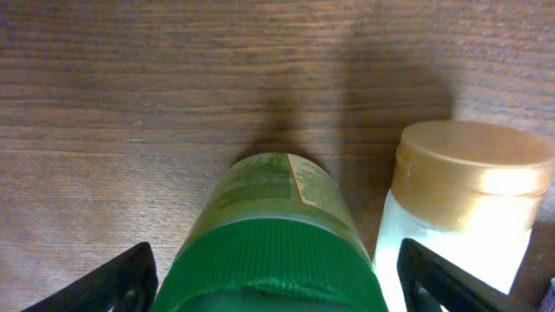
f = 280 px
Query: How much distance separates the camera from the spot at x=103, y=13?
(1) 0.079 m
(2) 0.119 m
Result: (2)
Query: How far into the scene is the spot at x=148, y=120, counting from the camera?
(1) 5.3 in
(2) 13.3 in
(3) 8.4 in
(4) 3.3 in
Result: (1)
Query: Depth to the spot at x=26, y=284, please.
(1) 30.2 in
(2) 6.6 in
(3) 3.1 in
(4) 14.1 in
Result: (2)
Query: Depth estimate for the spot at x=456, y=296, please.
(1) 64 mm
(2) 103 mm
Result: (1)
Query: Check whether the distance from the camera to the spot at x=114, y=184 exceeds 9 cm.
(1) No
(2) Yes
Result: (2)
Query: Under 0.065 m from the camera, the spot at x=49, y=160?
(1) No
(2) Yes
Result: (1)
